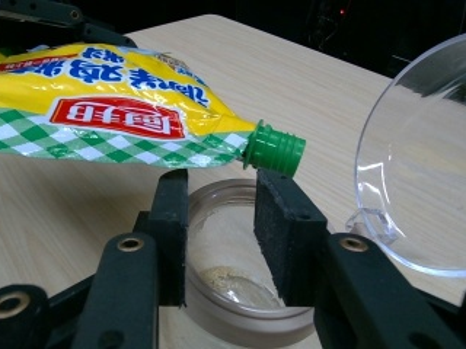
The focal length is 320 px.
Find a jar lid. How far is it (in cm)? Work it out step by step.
Pixel: (457, 70)
Opposite edges: (429, 51), (429, 272)
Size in pixels = 272 - 51 = 221 px
True size: about 7.9 cm
Distance = focal length * true size / size in pixels = 320 * 7.9 / 221 = 11.4 cm
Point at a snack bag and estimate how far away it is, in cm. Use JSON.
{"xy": [104, 103], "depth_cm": 11.6}
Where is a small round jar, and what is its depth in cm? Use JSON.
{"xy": [236, 309], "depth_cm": 11.8}
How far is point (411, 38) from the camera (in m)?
1.600
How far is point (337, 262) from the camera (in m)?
0.064
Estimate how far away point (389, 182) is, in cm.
14.0
